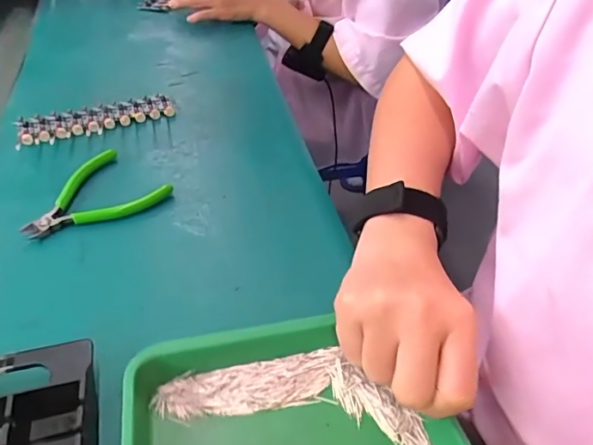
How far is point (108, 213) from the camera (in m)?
0.403
